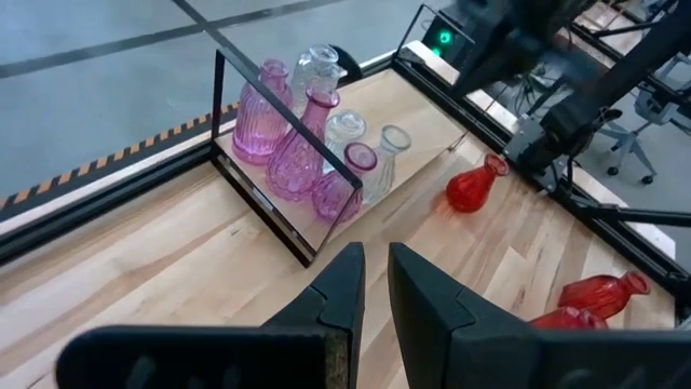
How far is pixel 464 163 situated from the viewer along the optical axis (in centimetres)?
67.8

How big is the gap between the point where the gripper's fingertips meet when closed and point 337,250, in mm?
365

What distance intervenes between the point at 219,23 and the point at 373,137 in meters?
1.976

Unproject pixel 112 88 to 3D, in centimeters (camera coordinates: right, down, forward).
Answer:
(-103.9, -48.3, 153.1)

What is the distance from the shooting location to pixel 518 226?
62.7 centimetres

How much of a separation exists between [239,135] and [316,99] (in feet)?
0.447

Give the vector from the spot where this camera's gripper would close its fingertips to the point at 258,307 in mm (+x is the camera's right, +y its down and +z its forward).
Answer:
(-110, 105, 283)

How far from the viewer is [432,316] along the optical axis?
0.225ft

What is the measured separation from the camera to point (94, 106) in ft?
4.751

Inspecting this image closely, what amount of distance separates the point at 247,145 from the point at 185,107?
1388mm

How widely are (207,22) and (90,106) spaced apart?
0.922m

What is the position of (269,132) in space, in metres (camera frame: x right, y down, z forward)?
(-0.092, -0.076, 0.412)

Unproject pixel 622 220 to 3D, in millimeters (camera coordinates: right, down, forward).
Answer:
(522, 45, 657)

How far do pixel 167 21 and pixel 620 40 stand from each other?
2.244m

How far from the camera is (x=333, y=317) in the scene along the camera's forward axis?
6.2cm

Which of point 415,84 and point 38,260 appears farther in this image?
point 415,84

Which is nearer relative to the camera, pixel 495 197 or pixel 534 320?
pixel 534 320

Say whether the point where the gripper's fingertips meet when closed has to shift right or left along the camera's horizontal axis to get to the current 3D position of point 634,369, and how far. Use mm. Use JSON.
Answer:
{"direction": "right", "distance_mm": 20}

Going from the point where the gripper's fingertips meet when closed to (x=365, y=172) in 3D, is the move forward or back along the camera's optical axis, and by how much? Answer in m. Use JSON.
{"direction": "forward", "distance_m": 0.248}

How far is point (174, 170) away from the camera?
44.0 cm

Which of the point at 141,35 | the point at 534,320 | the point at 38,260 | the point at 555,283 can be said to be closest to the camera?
the point at 38,260

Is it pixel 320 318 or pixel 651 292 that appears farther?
pixel 651 292

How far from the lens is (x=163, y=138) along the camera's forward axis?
1.468 metres

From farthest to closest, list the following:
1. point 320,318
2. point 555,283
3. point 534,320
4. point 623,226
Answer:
point 623,226 → point 555,283 → point 534,320 → point 320,318

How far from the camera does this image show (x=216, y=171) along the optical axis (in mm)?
475

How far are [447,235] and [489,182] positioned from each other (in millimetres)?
107

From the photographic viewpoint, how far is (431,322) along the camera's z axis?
7.0 centimetres
